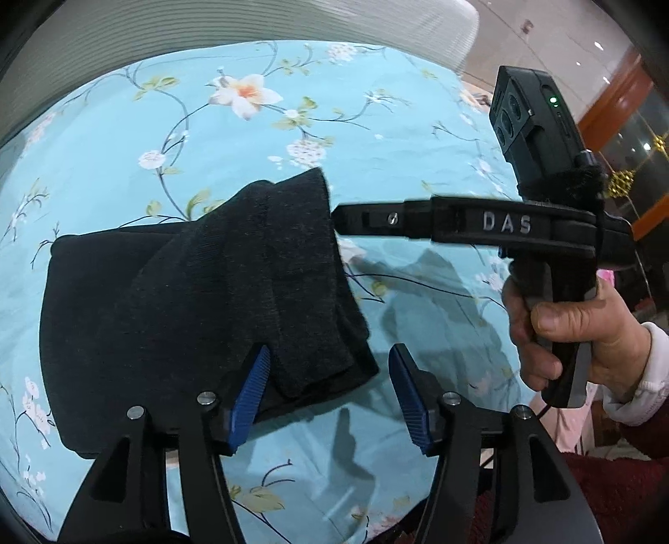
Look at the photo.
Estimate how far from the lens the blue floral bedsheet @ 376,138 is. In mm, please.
about 307 mm
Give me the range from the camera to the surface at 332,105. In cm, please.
about 31.6 cm
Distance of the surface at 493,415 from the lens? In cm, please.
about 6.2 cm
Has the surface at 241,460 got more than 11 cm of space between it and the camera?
yep
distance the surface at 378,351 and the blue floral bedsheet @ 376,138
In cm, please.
about 27.2 cm
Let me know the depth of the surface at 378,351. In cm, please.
about 20.3 cm
